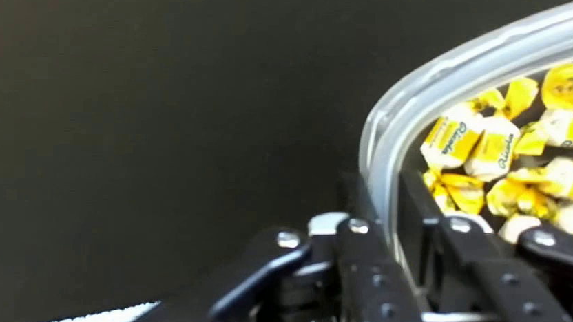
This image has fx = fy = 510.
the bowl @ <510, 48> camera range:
7.0 inches.
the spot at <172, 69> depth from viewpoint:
8.2 inches.
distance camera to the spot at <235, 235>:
8.7 inches.
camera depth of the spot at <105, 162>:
8.5 inches.
